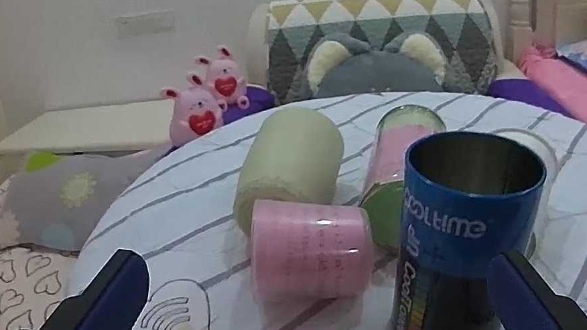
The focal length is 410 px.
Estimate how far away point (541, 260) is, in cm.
24.3
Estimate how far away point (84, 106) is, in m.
1.55
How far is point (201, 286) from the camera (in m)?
0.26
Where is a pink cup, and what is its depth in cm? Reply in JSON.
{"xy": [307, 251], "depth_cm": 21.9}
